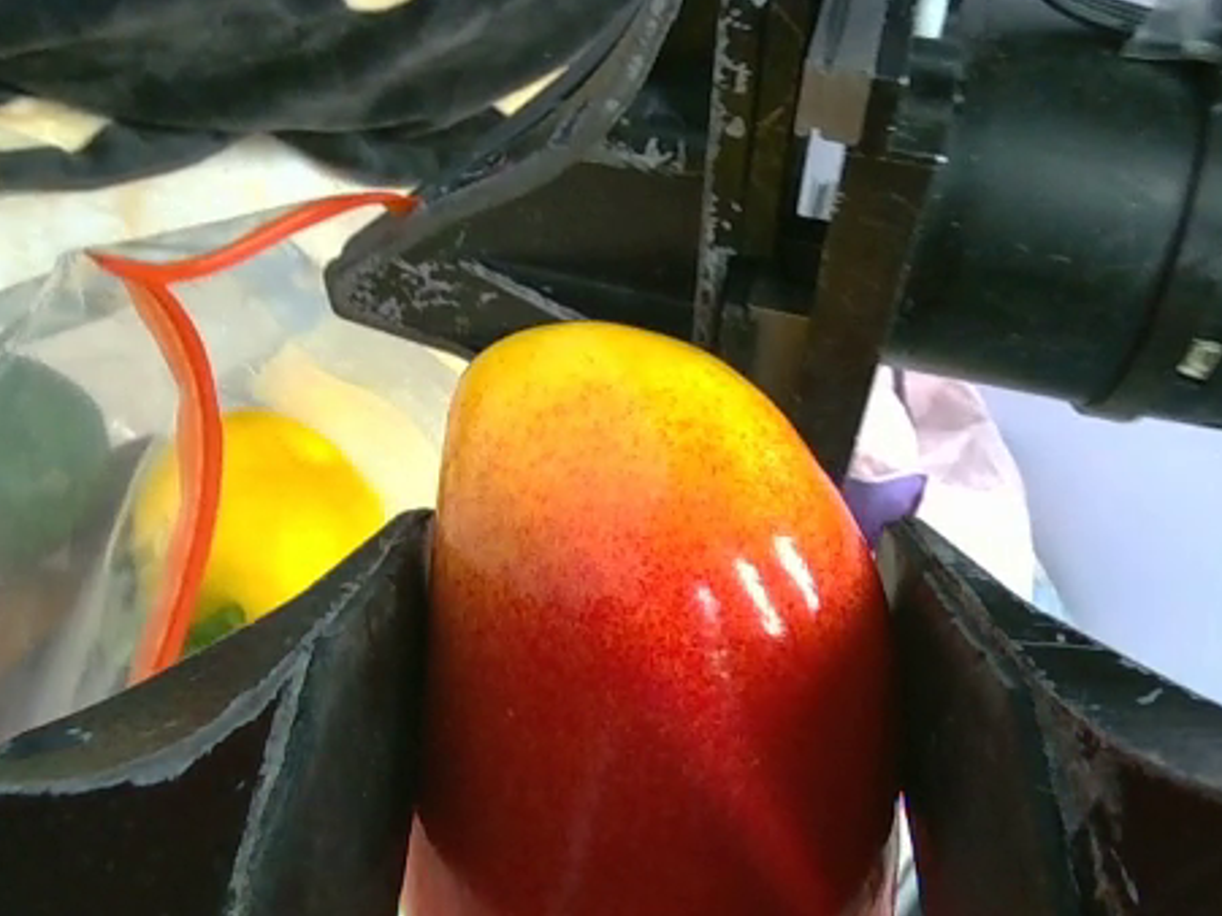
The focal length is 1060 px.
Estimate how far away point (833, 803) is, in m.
0.107
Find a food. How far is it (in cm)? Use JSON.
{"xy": [654, 838], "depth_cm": 10.3}
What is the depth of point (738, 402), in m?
0.122
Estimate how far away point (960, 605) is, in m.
0.109
